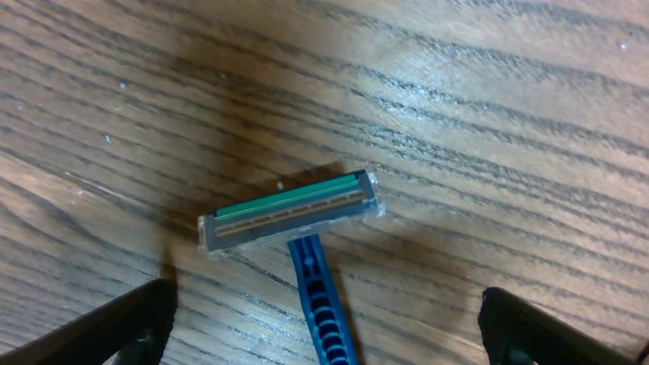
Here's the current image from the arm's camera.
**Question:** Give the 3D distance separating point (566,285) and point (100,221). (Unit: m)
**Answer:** 0.142 metres

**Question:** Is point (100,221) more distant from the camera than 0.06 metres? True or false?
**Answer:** true

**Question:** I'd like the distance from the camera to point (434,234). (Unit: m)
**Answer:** 0.098 metres

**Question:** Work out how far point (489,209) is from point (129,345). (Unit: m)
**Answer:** 0.104 metres

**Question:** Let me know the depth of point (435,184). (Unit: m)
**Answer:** 0.094 metres

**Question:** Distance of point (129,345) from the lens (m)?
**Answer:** 0.081 metres

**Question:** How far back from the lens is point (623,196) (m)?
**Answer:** 0.100 metres

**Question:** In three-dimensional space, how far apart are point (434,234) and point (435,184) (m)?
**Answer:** 0.016 metres

